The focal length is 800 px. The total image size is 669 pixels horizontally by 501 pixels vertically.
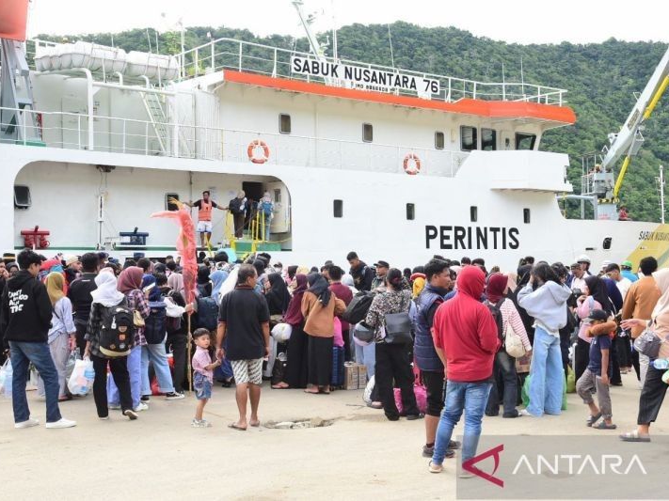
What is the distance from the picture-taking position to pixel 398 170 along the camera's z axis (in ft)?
67.0

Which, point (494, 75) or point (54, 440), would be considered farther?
point (494, 75)

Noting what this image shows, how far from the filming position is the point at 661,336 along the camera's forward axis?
657 cm

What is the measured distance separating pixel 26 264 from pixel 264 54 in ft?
178

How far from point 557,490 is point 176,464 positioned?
2869 mm

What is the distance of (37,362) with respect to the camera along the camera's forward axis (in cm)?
744

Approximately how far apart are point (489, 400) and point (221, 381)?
146 inches

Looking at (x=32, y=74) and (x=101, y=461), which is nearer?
(x=101, y=461)

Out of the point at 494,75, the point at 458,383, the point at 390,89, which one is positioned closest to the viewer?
the point at 458,383

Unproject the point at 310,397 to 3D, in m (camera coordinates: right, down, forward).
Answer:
(-0.29, 1.76, 9.56)

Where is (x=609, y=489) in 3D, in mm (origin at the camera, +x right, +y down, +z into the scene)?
(1836, 1597, 5300)

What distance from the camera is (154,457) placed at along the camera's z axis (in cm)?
647

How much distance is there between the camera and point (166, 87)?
736 inches

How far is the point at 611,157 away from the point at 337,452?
74.2 ft

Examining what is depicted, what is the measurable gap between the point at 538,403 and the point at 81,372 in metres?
4.86

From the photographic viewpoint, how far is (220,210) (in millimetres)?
17476

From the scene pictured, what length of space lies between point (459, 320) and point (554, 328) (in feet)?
9.73

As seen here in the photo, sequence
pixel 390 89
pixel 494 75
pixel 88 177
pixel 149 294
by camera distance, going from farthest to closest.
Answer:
pixel 494 75
pixel 390 89
pixel 88 177
pixel 149 294

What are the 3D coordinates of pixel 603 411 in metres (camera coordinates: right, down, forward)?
(2.54, 1.52, 7.49)

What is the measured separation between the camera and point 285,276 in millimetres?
12609

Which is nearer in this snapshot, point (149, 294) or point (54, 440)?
point (54, 440)

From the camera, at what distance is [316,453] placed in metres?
6.57

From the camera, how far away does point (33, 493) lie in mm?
5456
